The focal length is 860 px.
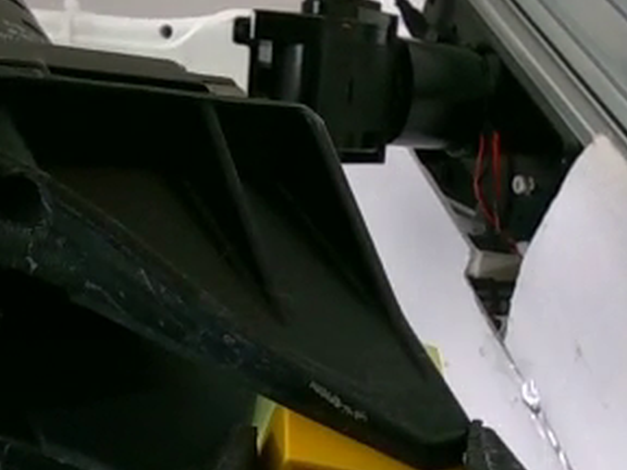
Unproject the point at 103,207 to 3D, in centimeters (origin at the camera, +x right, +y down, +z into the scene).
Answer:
(-3.5, -0.4, 15.0)

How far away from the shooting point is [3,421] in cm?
16.2

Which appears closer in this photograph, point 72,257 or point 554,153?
point 72,257

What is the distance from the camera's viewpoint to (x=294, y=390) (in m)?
0.14

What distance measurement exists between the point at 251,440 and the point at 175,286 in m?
0.03

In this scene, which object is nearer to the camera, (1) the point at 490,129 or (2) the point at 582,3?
(2) the point at 582,3

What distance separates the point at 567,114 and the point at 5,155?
369 mm

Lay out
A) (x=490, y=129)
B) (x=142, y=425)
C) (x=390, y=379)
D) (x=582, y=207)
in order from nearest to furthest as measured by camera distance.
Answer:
(x=390, y=379)
(x=142, y=425)
(x=582, y=207)
(x=490, y=129)

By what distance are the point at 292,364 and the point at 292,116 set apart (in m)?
0.06

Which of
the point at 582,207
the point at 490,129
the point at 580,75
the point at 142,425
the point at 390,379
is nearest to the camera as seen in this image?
the point at 390,379

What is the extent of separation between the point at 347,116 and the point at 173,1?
35.9cm

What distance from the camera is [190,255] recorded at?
146mm

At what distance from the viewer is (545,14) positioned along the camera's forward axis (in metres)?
0.49

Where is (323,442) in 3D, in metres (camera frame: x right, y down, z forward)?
(0.002, 0.033, 0.135)

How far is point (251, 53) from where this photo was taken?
0.46 meters

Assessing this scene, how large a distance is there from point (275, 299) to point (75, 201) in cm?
3.5

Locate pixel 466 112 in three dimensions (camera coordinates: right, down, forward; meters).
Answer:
(0.091, -0.071, 0.507)

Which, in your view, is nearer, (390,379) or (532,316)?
(390,379)

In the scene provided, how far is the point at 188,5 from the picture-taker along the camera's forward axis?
2.531 ft

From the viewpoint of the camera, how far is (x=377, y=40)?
0.46 meters

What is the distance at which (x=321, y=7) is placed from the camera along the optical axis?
0.46 meters

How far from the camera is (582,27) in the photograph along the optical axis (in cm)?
46.2

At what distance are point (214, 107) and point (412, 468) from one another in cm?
7.8
